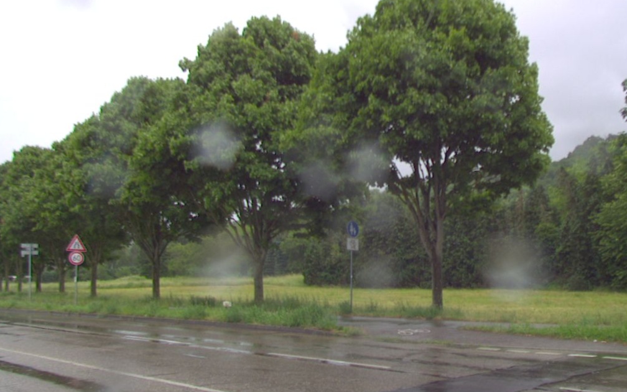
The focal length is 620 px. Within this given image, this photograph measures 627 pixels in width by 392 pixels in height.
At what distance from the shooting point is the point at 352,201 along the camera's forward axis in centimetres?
2927

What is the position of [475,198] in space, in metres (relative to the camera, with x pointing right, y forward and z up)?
(6.03, 22.69, -0.10)

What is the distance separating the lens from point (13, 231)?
155 ft

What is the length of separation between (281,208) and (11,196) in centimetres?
3239

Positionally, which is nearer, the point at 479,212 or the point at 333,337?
the point at 333,337

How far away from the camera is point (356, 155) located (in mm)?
18651

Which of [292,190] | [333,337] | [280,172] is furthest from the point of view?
[280,172]

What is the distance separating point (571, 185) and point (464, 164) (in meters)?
32.1

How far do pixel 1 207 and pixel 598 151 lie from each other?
49.2 meters

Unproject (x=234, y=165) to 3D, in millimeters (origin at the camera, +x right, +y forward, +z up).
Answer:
(-2886, 23881, 1090)

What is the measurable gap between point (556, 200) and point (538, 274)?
12192mm

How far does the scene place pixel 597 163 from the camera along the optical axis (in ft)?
155

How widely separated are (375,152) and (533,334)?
7.27m

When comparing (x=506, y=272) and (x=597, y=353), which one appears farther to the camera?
(x=506, y=272)

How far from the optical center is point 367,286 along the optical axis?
61.9m

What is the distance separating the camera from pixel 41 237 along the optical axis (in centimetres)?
4799

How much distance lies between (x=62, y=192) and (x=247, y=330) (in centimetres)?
2559

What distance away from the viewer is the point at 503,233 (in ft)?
178

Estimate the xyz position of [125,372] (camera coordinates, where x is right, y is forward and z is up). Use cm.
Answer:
(-296, 990, -271)

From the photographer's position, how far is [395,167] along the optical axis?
63.9 feet

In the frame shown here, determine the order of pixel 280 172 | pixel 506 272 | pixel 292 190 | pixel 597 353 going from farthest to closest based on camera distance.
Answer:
pixel 506 272, pixel 280 172, pixel 292 190, pixel 597 353

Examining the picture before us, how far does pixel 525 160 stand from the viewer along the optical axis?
18.7 meters

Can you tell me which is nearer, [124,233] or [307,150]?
[307,150]
